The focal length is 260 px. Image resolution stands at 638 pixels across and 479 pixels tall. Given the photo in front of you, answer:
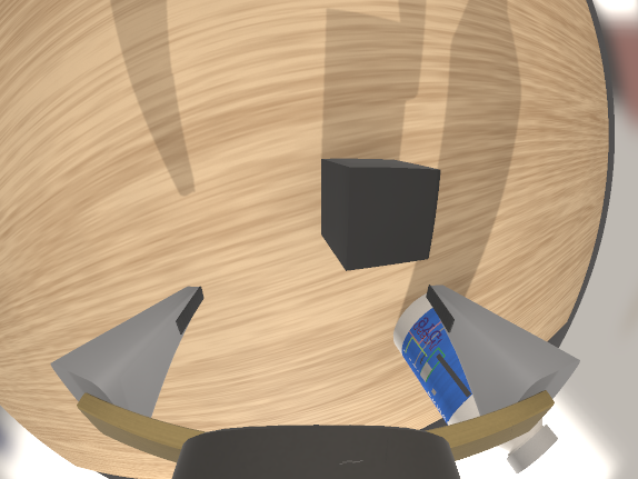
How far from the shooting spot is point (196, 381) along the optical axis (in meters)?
0.157

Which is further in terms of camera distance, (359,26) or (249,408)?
(249,408)

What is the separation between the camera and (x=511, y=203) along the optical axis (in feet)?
0.544

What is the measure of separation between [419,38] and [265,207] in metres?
0.131

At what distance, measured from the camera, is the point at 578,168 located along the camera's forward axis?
0.182 metres

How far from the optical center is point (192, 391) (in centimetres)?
16.1

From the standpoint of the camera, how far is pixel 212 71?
0.306 feet

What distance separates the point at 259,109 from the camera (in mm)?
106

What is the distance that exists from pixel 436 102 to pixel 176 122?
0.455 feet

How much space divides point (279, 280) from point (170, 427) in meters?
0.104

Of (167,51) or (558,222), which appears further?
(558,222)

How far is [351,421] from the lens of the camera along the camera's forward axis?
227 millimetres

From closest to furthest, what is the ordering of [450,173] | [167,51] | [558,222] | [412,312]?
[167,51] → [450,173] → [412,312] → [558,222]

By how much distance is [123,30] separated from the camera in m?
0.070

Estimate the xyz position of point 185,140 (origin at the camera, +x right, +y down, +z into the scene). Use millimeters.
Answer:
(-63, -47, 102)

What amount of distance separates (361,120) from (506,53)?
14.1 centimetres

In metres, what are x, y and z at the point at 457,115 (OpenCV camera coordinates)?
(0.085, -0.076, 0.128)
